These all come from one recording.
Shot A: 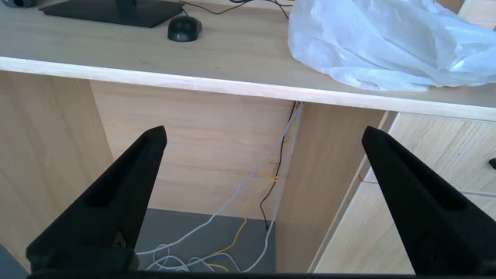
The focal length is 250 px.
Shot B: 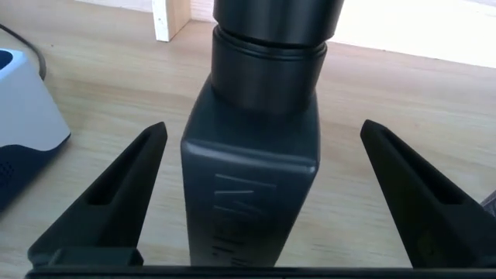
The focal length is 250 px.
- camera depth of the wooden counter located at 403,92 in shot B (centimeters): 31.2
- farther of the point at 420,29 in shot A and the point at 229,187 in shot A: point at 229,187 in shot A
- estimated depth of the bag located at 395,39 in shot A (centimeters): 28.3
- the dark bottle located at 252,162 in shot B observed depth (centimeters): 5.6
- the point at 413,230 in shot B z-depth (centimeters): 8.4
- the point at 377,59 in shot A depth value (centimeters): 30.9
